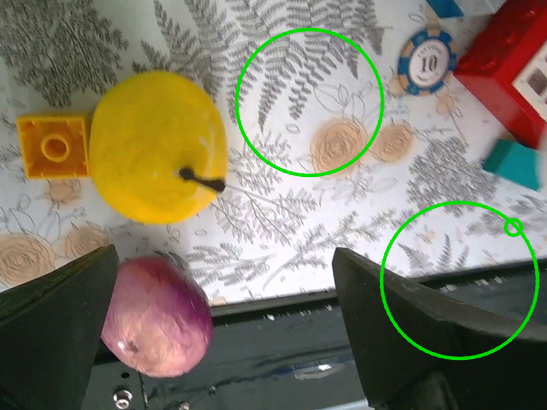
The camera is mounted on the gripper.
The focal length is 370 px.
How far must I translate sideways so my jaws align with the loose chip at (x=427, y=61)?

12.6 cm right.

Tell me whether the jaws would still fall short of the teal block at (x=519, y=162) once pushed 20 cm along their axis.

No.

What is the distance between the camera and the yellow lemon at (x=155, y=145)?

~16.3 cm.

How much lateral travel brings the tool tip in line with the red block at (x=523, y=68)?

17.3 cm right.

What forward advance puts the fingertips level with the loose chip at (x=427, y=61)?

~13.6 cm.

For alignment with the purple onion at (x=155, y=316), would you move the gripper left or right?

Left.

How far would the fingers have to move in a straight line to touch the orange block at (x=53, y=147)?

~10.8 cm.

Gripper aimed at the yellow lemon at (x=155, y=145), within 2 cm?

No.

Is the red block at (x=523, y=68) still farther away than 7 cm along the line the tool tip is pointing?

Yes.

